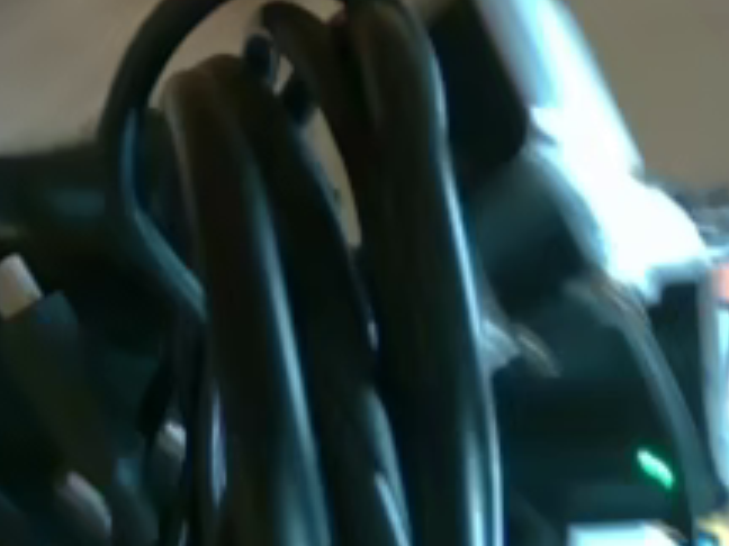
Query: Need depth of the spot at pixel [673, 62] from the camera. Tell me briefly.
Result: Looks like 823 millimeters.
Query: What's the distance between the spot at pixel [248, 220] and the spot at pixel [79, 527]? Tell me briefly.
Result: Close to 114 millimeters.
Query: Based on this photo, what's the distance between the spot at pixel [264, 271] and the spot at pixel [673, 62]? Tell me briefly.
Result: It's about 802 millimeters.
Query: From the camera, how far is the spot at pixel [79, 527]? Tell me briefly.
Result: Roughly 175 millimeters.
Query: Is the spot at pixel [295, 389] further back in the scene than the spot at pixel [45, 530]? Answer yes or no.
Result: No.
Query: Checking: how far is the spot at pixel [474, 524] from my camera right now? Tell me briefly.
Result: Depth: 75 millimeters.
